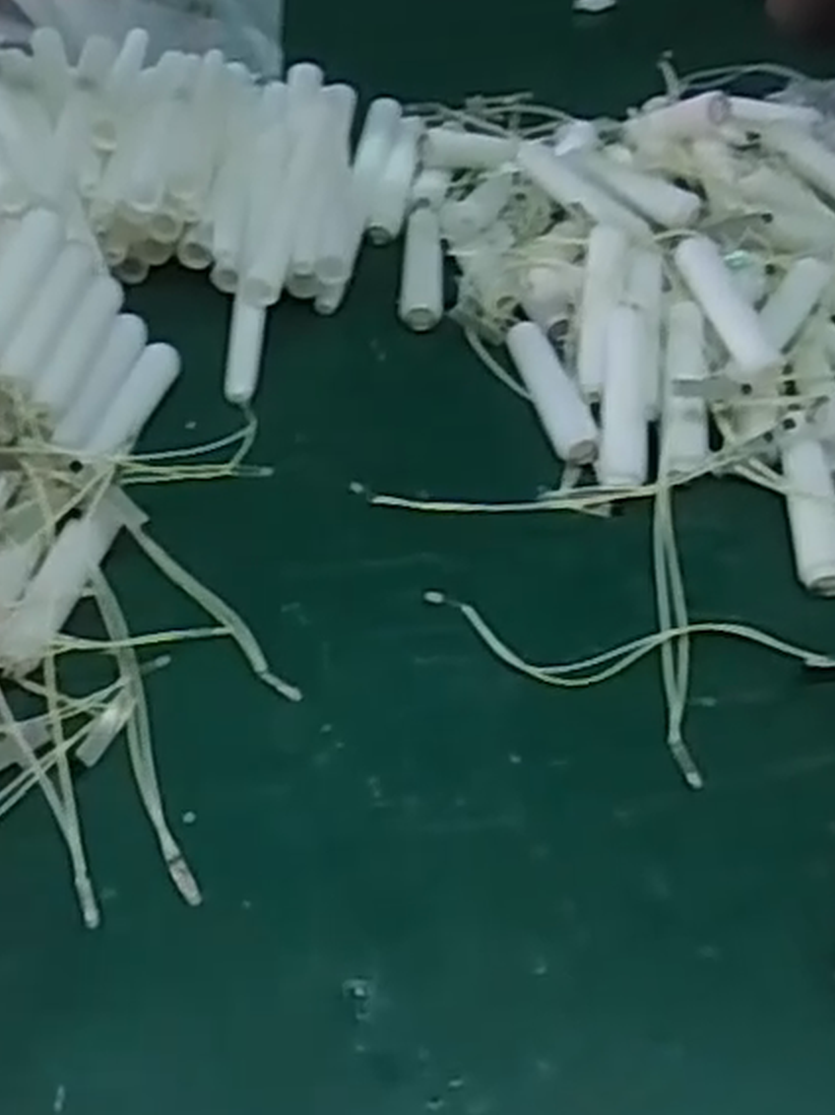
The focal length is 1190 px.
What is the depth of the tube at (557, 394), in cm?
55.5
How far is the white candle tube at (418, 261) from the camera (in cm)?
62.4
